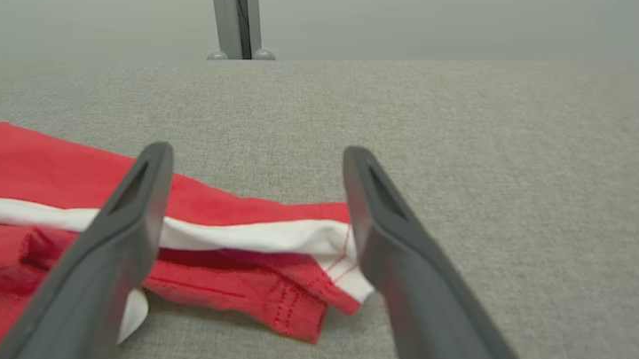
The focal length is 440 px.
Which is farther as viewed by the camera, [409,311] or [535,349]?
[535,349]

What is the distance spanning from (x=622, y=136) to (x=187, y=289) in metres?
0.284

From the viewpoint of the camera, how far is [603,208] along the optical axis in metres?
0.243

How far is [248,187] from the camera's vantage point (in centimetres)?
24.5

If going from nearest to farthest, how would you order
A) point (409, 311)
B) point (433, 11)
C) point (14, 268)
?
point (409, 311)
point (14, 268)
point (433, 11)

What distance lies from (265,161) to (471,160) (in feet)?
0.399

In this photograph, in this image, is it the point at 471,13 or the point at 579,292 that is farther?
the point at 471,13

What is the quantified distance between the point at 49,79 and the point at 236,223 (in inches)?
12.16

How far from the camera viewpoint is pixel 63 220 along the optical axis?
15.3 centimetres

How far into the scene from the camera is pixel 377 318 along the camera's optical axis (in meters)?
0.189

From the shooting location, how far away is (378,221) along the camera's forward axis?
0.087 m

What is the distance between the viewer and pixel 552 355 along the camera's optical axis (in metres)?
0.181

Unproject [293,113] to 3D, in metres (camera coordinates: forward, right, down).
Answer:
(0.309, -0.019, -0.047)

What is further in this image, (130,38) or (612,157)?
(130,38)

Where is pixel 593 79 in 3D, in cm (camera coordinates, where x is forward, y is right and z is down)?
(36.8, 21.9, -8.2)

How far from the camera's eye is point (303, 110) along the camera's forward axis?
0.314m

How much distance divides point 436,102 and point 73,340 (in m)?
0.306

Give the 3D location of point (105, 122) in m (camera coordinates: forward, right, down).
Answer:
(0.299, -0.156, -0.041)

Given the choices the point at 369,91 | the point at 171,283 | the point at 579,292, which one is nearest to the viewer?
the point at 171,283

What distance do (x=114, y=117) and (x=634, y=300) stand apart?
0.315 meters

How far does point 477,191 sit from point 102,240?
21.3cm

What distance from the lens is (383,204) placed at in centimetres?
9.2

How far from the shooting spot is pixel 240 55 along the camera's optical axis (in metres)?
0.707
